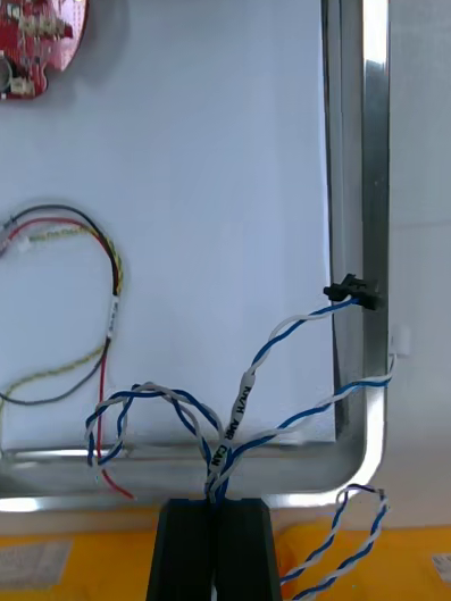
depth to pixel 432,41 (inches) = 8.3
estimated depth of pixel 275,166 (inches) = 8.9
pixel 417,216 range from camera (inches) = 9.2
pixel 275,166 to pixel 44,13 dist (inches) = 5.1
